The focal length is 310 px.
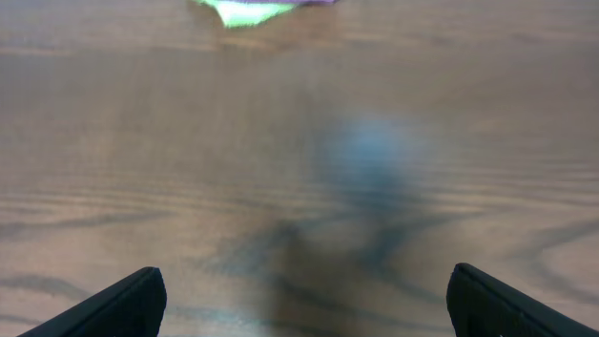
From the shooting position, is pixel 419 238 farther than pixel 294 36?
No

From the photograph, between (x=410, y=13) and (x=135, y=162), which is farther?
(x=410, y=13)

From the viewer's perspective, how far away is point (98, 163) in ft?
0.883

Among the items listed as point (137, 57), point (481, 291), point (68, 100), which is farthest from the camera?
point (137, 57)

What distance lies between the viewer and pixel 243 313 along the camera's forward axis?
0.209m

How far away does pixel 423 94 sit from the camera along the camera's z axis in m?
0.285

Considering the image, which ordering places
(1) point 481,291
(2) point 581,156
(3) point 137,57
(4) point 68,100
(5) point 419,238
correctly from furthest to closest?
1. (3) point 137,57
2. (4) point 68,100
3. (2) point 581,156
4. (5) point 419,238
5. (1) point 481,291

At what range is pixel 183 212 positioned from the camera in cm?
24.5

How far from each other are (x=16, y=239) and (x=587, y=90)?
0.502 metres

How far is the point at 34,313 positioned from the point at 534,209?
1.217 feet

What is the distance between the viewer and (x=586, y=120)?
0.264 m

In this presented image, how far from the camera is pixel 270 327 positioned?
0.204 m

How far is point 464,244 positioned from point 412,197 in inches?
1.94

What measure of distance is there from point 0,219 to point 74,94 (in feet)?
0.423

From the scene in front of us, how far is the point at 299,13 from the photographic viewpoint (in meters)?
0.346

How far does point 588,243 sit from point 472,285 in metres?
0.211

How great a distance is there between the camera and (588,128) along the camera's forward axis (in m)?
0.260

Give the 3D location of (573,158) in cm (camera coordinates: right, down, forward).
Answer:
(22.3, -0.8, 24.8)

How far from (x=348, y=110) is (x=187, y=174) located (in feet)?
0.497

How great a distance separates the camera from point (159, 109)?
29.3 cm

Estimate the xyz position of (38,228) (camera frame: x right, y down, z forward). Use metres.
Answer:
(-0.207, 0.048, 0.244)

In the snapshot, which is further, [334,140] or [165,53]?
[165,53]

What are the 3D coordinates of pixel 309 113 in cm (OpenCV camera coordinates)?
(0.9, -5.0, 28.2)
